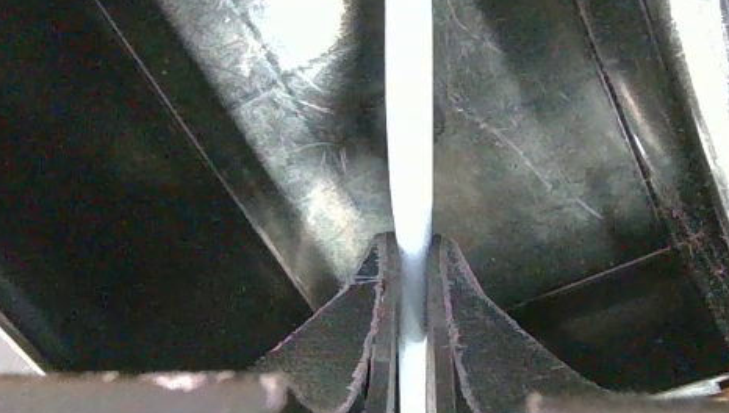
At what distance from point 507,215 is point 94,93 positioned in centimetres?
10.2

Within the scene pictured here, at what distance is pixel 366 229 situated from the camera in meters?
0.181

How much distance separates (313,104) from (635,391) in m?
0.100

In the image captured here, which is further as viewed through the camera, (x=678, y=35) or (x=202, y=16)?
(x=202, y=16)

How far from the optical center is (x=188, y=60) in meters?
0.162

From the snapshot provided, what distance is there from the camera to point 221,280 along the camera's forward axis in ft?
0.542

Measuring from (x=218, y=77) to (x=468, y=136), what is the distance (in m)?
0.062

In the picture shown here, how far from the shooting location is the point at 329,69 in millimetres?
159

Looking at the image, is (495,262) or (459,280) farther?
(495,262)

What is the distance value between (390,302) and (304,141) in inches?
2.98

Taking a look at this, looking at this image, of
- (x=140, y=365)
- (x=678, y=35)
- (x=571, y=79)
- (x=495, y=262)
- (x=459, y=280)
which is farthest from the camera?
(x=495, y=262)

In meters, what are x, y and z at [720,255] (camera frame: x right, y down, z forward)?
(0.051, 0.007, 0.093)

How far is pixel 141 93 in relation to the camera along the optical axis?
0.161m

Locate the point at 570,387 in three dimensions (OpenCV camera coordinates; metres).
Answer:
(0.023, 0.020, 0.074)

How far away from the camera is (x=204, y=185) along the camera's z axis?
0.564 feet

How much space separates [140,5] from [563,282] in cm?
12.8

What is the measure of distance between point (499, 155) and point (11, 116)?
0.343 ft

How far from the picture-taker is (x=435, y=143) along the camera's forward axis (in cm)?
16.6

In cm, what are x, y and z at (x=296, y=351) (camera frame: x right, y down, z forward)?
(-0.8, 1.8, 8.5)

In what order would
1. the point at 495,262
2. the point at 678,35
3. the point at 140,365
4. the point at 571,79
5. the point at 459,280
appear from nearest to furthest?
the point at 678,35 < the point at 459,280 < the point at 140,365 < the point at 571,79 < the point at 495,262

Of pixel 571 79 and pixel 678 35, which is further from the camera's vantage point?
pixel 571 79

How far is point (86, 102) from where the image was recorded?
143 mm

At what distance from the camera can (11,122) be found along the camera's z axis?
0.122 m
